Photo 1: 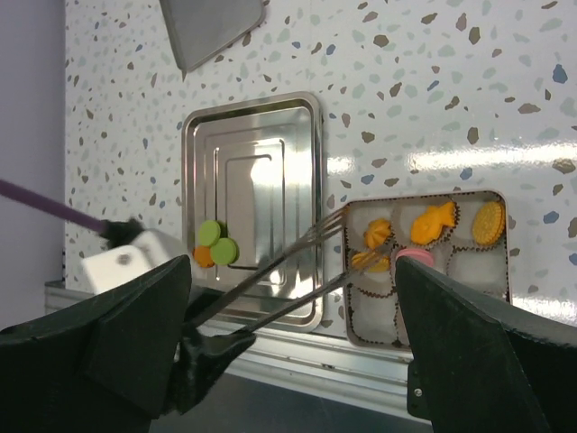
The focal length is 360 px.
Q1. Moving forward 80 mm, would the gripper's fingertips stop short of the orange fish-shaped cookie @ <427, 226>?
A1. yes

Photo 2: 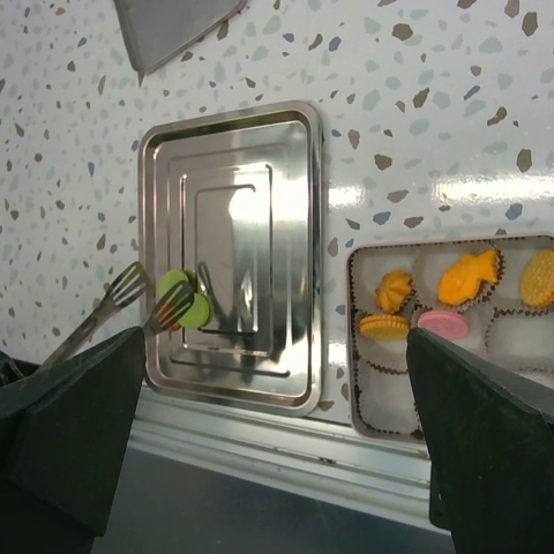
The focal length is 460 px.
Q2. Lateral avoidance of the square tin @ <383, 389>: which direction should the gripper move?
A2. left

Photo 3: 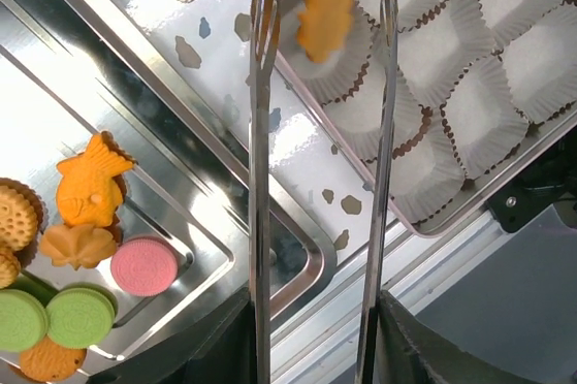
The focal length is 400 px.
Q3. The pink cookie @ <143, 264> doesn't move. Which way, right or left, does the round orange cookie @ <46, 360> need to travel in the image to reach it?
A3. right

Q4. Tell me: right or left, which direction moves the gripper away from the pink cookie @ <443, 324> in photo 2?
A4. left

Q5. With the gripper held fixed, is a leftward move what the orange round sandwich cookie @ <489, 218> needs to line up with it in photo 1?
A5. yes

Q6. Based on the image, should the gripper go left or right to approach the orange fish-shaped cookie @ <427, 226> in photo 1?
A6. right

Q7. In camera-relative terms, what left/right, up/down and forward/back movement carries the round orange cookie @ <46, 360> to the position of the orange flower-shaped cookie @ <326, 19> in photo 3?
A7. right by 206 mm, then up by 218 mm, then back by 57 mm

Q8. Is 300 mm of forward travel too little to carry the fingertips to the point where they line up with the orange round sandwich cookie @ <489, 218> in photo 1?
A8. no

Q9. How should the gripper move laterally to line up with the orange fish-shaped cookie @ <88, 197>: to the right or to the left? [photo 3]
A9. left

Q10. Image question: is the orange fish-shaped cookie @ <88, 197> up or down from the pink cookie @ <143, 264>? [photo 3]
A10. up

